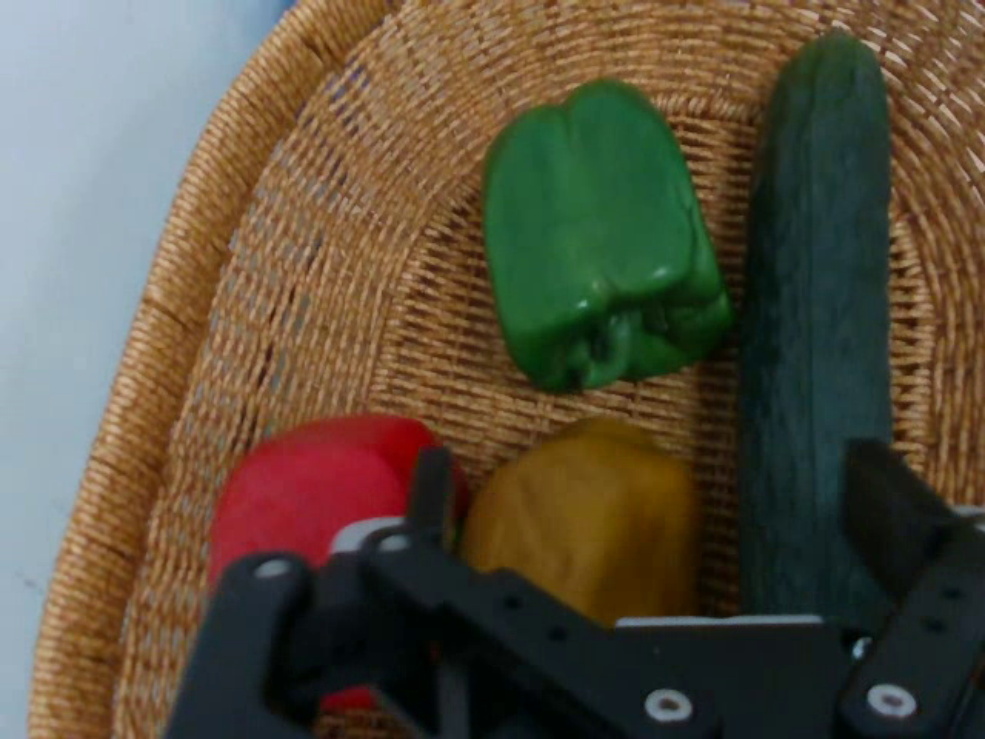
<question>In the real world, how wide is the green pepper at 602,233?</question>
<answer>Looks like 0.059 m.</answer>
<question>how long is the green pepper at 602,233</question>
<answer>I'd put the green pepper at 602,233 at 0.086 m.</answer>
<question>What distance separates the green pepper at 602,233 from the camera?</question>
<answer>0.248 m.</answer>
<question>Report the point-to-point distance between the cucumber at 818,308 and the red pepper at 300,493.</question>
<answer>roughly 0.142 m</answer>
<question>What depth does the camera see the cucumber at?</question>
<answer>Around 0.245 m.</answer>
